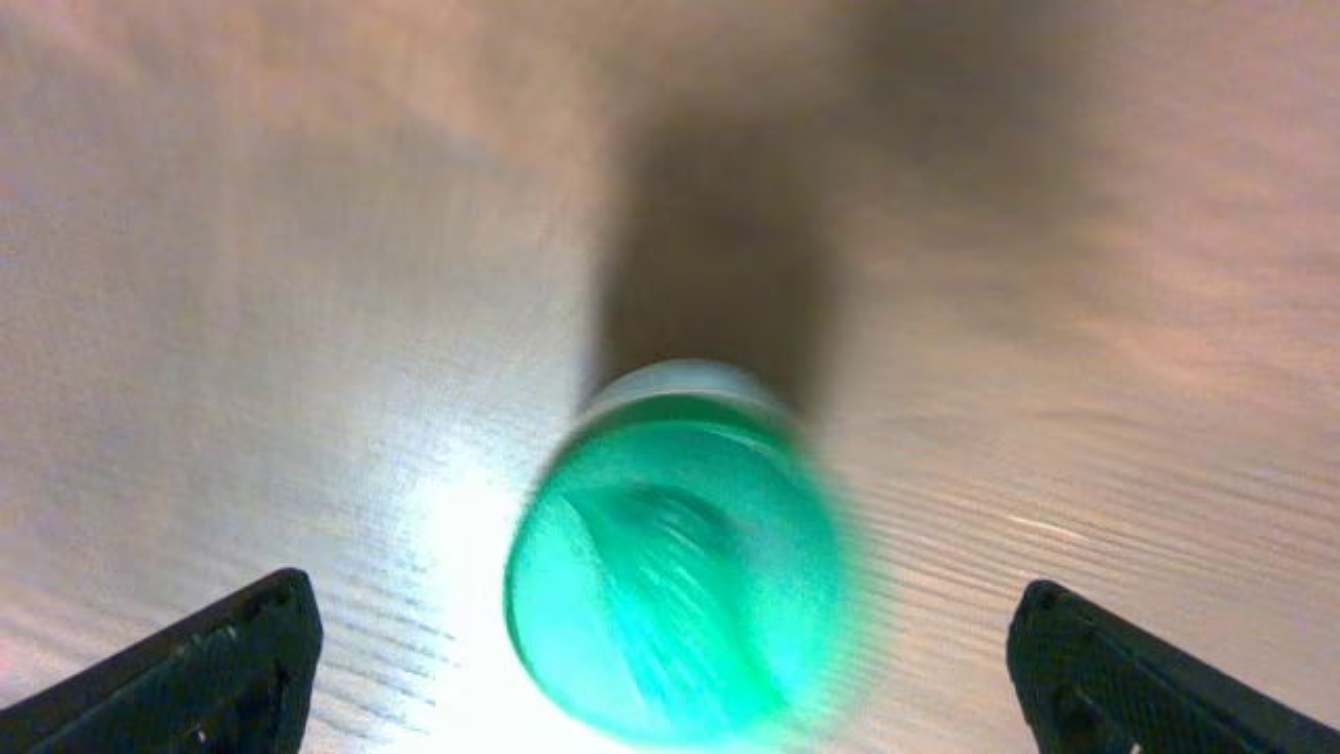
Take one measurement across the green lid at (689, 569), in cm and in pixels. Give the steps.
True size ~ 6.0 cm
Opposite edges: (507, 569), (846, 569)
Size in the image = 846 - 507 = 339 px
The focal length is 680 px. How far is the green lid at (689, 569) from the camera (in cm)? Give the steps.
Depth = focal length * true size / size in the image = 680 * 6.0 / 339 = 12.0 cm
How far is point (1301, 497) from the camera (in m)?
0.201
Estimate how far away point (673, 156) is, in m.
0.187
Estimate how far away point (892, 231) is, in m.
0.189
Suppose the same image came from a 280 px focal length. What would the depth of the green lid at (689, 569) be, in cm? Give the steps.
Depth = focal length * true size / size in the image = 280 * 6.0 / 339 = 5.0 cm
